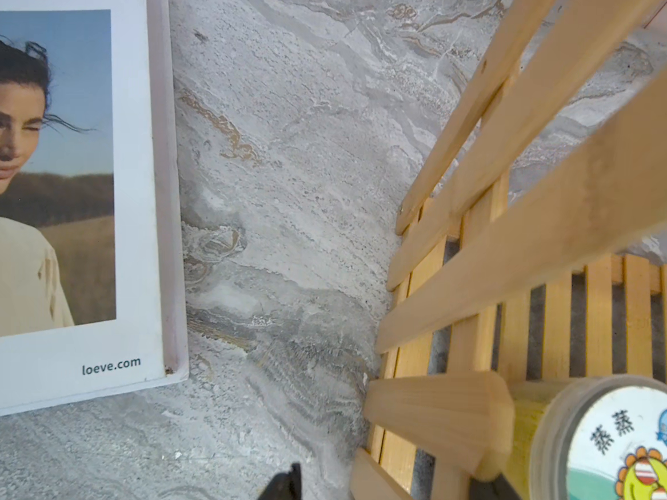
How far must the arm move sideways so the gripper is aligned with the sunflower-lid jar seen at (x=618, y=472), in mm? No need to be exact. right: 87
The magazine seen at (x=15, y=291) sits on which side of the fingers, left or right? left
How far forward until the jaws are level with the magazine seen at (x=15, y=291), in mm? No need to be exact. Just the number. 94
Along the gripper's pointing direction, would the sunflower-lid jar seen at (x=618, y=472) lie beyond a 10 mm advance? Answer yes or no. Yes
